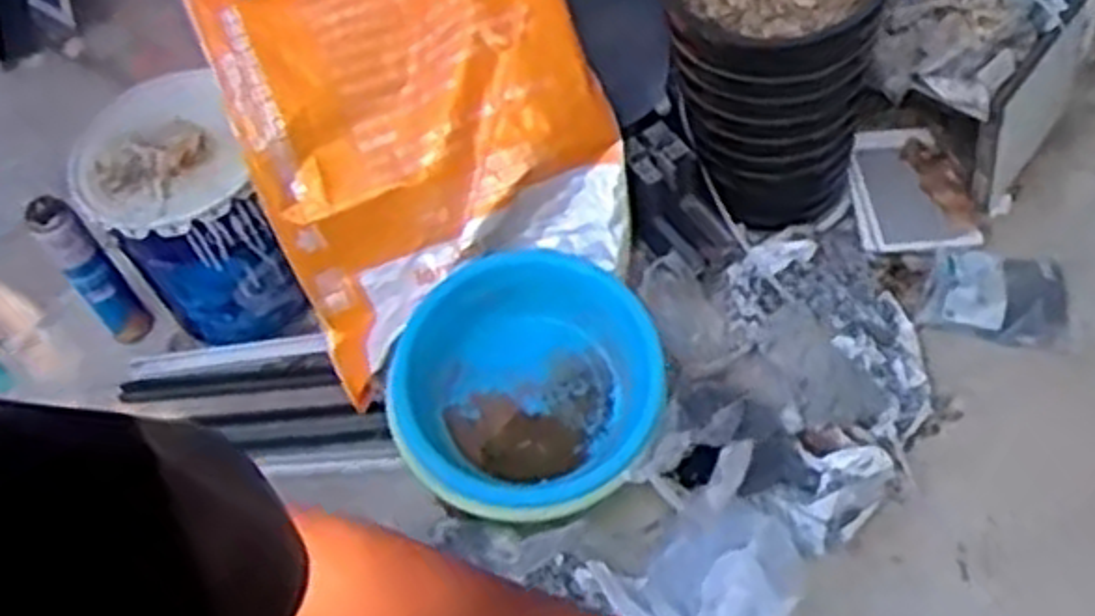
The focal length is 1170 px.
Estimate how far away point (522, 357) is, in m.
1.615
